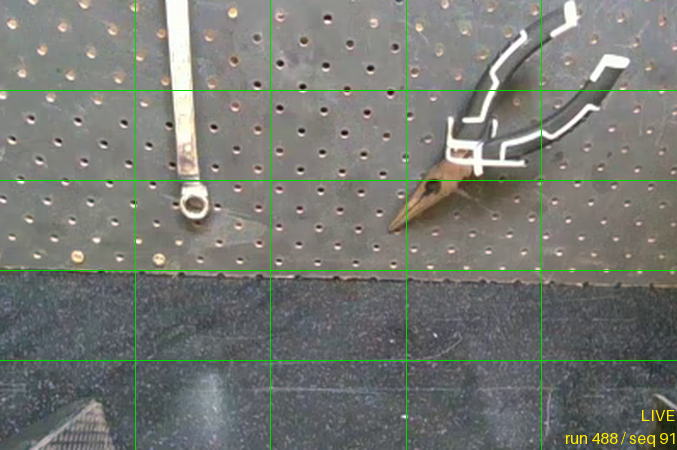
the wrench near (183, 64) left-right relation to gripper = Left
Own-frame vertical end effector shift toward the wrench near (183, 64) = Up
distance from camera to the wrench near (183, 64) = 12 in
